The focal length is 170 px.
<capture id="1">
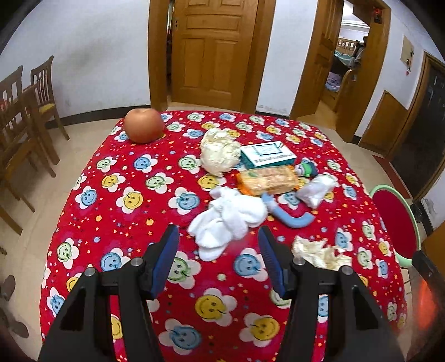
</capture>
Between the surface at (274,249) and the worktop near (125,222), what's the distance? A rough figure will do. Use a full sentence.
The distance separating the surface at (274,249) and the worktop near (125,222) is roughly 17cm.
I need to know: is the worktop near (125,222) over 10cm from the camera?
Yep.
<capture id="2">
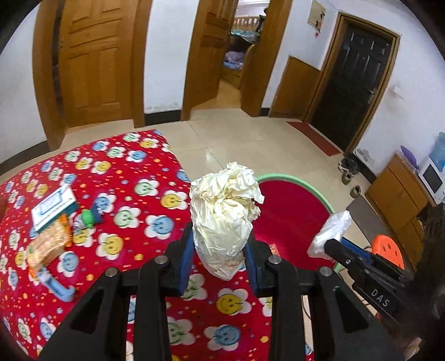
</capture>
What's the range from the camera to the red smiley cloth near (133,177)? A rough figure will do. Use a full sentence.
Along the camera's viewing axis, the red smiley cloth near (133,177) is 26cm out.
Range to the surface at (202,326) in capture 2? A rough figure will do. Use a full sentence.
The depth of the surface at (202,326) in capture 2 is 13cm.
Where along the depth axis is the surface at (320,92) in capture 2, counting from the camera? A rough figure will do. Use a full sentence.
Measured from the camera, the surface at (320,92) in capture 2 is 194cm away.
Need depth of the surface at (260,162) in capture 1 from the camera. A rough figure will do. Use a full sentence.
The distance from the camera to the surface at (260,162) in capture 1 is 24cm.
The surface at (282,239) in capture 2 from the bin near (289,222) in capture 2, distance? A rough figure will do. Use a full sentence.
The bin near (289,222) in capture 2 lies at a distance from the surface at (282,239) in capture 2 of about 7cm.
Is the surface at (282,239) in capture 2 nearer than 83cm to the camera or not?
Yep.
